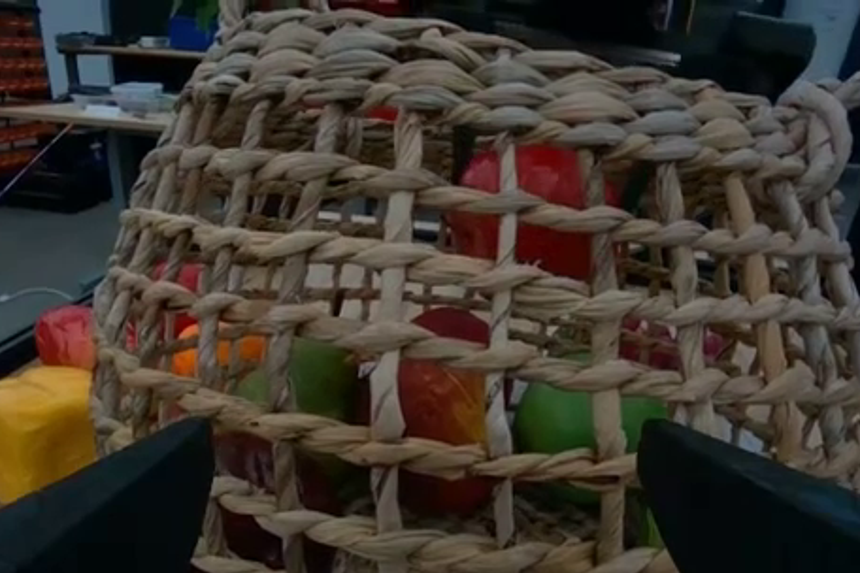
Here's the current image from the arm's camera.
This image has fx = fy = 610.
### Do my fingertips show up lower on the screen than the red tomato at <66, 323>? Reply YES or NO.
YES.

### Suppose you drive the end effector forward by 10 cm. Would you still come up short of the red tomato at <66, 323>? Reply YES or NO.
YES

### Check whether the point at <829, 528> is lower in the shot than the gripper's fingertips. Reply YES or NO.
YES.

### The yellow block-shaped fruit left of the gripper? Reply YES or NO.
YES

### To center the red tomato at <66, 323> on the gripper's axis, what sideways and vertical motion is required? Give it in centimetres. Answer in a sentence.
It's 23.1 cm left and 7.5 cm down in the gripper's frame.

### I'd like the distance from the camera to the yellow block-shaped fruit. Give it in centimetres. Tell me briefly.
Approximately 30.5 cm.

